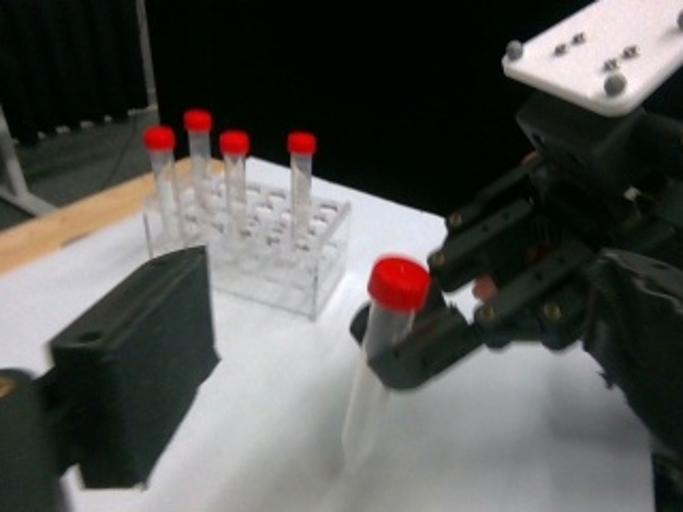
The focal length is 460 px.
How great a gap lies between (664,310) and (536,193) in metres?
0.14

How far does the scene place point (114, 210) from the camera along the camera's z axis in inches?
21.22

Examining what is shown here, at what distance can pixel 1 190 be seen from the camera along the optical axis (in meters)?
1.69

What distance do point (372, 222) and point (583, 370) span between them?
26.3cm

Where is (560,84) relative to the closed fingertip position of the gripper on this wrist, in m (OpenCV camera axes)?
(0.061, -0.066, 0.040)

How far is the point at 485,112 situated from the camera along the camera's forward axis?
0.88 meters

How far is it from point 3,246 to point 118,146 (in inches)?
74.83

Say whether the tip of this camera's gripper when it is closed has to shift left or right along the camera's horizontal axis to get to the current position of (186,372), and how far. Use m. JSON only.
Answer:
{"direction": "left", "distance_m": 0.042}

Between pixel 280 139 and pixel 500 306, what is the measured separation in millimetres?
1242

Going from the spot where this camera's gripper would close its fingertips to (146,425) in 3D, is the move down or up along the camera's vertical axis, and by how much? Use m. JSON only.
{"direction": "down", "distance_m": 0.019}

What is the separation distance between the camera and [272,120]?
1329 millimetres

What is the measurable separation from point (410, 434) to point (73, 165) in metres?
2.08

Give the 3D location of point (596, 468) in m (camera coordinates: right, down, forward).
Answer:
(0.161, 0.134, 0.286)

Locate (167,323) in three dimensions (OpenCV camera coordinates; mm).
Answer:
(-30, 12, 80)

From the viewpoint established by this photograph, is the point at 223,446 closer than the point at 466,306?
Yes

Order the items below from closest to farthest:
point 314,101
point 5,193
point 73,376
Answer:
1. point 73,376
2. point 314,101
3. point 5,193

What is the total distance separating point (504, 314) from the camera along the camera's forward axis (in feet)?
0.54

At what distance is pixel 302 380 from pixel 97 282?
0.668 ft

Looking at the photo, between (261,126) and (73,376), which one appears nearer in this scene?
(73,376)

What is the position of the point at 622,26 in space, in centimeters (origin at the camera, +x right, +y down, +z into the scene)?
(9.6, -7.9, 15.5)

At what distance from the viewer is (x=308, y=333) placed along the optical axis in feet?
1.21

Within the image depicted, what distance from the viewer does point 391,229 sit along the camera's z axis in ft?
1.70

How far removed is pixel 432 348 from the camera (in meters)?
0.17

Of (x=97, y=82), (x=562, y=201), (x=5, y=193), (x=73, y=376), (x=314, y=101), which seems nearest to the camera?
(x=73, y=376)

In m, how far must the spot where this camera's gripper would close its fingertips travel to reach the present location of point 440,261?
0.10

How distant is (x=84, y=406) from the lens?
68 mm
